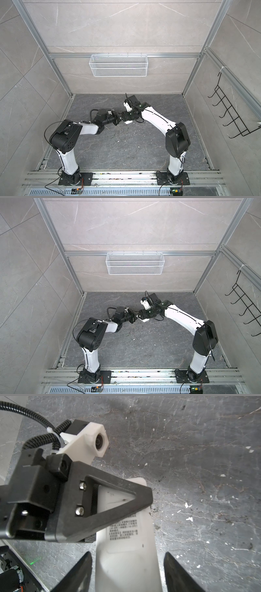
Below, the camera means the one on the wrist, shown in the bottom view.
Tell me the distance between the camera and the table at x=224, y=472. Use metres.
0.194

Estimate depth: the remote control at x=125, y=531. Use metres.
0.095

Pixel x=17, y=532 — depth? Use metres.
0.070

